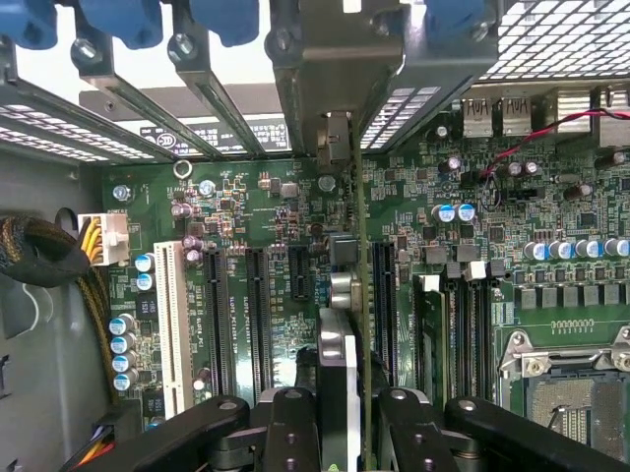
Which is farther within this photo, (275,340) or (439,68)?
(275,340)

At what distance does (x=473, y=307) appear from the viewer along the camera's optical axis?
190 millimetres

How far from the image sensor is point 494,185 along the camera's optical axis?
0.189m

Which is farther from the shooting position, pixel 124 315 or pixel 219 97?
pixel 124 315

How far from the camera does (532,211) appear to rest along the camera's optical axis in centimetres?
19.1

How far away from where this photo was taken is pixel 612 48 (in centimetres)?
12.2

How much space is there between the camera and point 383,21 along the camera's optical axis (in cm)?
7.7

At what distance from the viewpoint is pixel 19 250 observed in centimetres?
12.8

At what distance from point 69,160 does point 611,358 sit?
0.273m

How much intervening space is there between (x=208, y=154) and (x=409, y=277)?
11.3 centimetres

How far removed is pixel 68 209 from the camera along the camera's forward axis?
0.175 m

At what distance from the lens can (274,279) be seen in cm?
19.1

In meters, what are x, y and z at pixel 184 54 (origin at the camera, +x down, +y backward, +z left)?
(-0.039, -0.080, 0.027)

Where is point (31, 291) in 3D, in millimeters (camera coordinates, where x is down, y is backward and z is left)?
(19, -142, 105)

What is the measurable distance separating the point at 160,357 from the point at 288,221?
9.3 cm

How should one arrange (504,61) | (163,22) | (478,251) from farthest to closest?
(478,251) → (504,61) → (163,22)

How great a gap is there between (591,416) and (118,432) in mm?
230

